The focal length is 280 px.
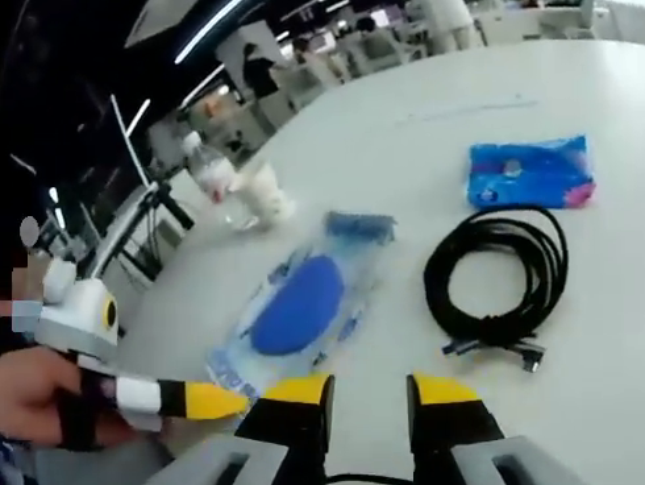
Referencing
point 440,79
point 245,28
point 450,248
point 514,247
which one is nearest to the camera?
point 514,247

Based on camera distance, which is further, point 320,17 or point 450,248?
point 320,17

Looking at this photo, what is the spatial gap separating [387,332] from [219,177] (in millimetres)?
320

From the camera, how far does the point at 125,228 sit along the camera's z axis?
0.478 metres

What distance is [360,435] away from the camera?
0.478 feet

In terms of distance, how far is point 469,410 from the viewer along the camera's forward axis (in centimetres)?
6.9

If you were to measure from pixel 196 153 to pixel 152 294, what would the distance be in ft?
1.070

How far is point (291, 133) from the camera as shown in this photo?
765 millimetres

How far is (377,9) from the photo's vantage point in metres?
2.238

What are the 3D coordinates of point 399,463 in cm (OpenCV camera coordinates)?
(3.9, 12.9, 12.1)

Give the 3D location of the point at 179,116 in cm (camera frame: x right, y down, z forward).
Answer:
(-248.2, -207.7, 393.7)

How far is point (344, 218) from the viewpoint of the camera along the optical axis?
271 millimetres

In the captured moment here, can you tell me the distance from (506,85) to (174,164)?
16.024 ft

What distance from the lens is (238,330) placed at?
0.270m

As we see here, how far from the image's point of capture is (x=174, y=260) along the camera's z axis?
0.555 m

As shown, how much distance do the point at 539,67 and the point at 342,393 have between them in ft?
2.234

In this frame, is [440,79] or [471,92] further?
[440,79]

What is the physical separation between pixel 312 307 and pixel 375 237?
0.082 metres

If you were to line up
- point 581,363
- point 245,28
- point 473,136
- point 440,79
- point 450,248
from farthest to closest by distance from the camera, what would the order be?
1. point 245,28
2. point 440,79
3. point 473,136
4. point 450,248
5. point 581,363

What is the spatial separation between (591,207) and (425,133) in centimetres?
26.7

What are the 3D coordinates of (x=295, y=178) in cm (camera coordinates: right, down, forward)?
(-4.9, -11.3, 48.6)

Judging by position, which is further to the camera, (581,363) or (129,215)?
(129,215)

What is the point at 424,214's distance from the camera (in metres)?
0.256
